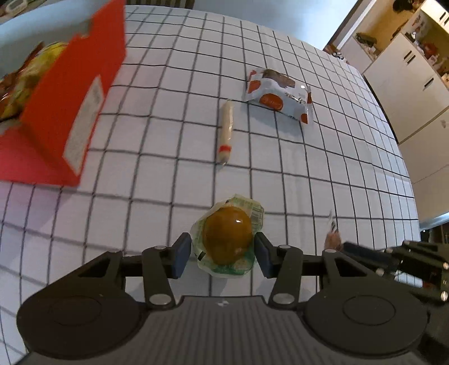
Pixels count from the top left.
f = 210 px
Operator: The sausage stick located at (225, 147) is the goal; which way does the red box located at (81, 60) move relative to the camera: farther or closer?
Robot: farther
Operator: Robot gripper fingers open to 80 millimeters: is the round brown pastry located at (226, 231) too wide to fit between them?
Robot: no
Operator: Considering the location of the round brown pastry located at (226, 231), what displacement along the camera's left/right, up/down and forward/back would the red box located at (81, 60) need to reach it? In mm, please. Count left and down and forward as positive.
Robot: [-118, 132, 11]
